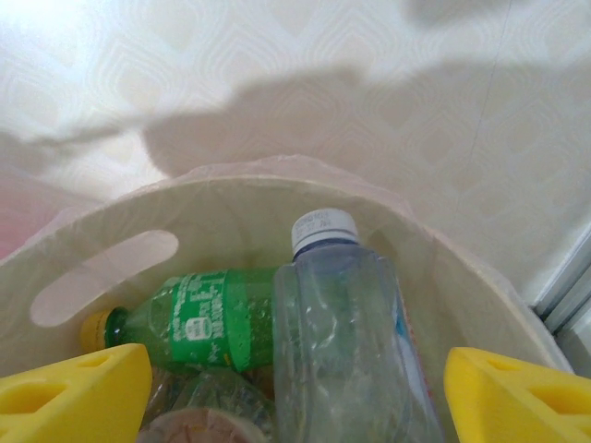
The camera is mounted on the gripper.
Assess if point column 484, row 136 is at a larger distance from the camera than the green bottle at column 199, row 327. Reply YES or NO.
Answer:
YES
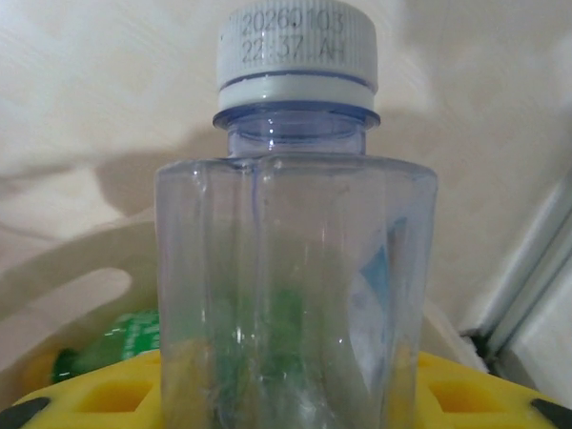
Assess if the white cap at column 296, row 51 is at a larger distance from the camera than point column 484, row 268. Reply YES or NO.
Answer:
NO
